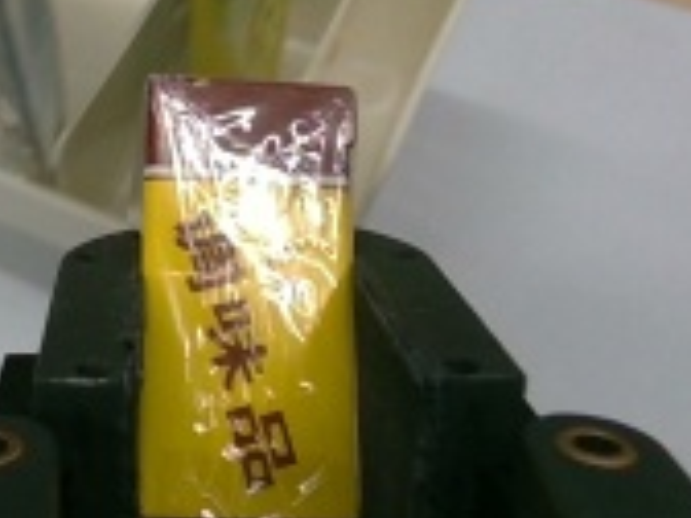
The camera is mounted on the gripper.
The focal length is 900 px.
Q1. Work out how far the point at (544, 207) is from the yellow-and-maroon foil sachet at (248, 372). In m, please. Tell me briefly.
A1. Close to 0.267 m.

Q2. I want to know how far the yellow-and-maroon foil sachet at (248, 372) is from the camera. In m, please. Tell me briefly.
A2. I'd estimate 0.091 m.

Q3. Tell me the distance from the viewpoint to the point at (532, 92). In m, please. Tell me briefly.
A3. I'd estimate 0.371 m.

